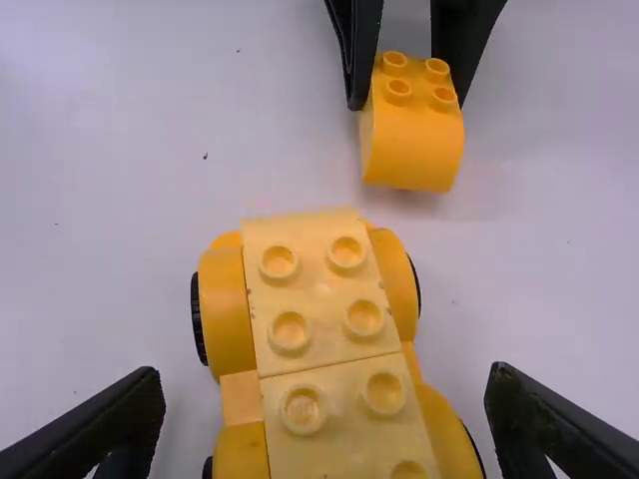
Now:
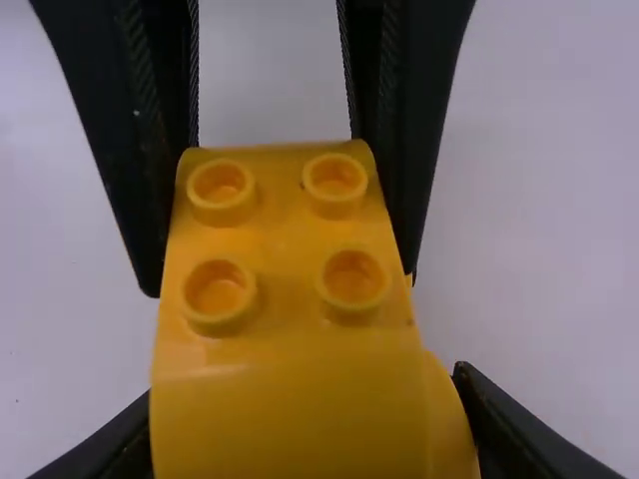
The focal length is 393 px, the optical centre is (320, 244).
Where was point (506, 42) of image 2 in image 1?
[566, 110]
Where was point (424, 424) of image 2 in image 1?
on the gripper
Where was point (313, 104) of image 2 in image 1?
hidden
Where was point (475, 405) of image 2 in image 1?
on the gripper
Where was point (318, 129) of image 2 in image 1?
hidden
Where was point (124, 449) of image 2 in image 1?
on the gripper
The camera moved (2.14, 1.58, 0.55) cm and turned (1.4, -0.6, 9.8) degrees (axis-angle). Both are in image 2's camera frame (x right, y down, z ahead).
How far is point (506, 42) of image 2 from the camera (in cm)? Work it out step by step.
Match in image 1: (566, 110)
Lens distortion: small
With the camera's turn undone = (566, 110) rotated by (-1.4, 0.6, -9.8) degrees = (544, 80)
Parallax in x = 544 − 506 = 38 px
Pixels from centre = 544 − 320 = 224 px
Depth = (focal length × move right − pixels from centre × move ahead) ÷ parallax = (393 × 2.14 − 224 × 0.55) ÷ 38 = (841.02 − 123.2) ÷ 38 = 717.82 ÷ 38 = 18.9 cm
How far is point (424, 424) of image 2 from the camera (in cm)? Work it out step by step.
Match in image 1: it moves with the camera, so can't triangulate
Depth ≈ 5.2 cm
